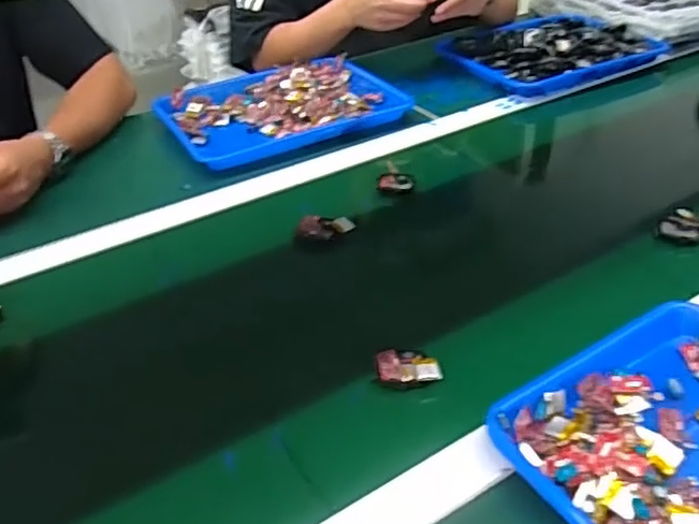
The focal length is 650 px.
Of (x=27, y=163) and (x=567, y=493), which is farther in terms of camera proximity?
(x=27, y=163)

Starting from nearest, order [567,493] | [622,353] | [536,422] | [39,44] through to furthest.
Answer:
[567,493] → [536,422] → [622,353] → [39,44]

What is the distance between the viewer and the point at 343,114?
89.5 cm

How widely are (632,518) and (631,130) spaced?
1.637 m

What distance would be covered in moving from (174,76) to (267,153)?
1948 millimetres

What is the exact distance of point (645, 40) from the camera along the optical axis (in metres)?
1.068

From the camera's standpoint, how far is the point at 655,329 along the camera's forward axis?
56.0 cm

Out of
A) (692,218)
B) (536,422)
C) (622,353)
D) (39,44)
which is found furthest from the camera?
(39,44)

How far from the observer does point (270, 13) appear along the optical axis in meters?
1.090

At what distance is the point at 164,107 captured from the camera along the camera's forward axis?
0.947 meters

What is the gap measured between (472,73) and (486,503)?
736 millimetres

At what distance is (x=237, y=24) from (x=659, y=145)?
1.222 metres

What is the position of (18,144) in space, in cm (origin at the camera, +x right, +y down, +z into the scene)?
(-37.1, -13.2, 71.9)

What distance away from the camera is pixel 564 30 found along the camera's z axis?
1.066 meters

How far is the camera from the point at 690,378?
526mm

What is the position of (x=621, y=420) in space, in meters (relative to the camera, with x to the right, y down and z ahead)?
(0.193, 0.112, 0.468)

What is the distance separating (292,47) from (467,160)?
359 millimetres

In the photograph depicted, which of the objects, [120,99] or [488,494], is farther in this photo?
[120,99]

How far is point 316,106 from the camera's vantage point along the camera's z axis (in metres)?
0.899

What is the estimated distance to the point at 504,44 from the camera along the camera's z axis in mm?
1059

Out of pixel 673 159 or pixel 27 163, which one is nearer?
pixel 27 163

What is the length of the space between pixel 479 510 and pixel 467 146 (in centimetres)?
77.9

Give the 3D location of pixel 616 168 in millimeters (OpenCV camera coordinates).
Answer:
(790, -279, 1907)
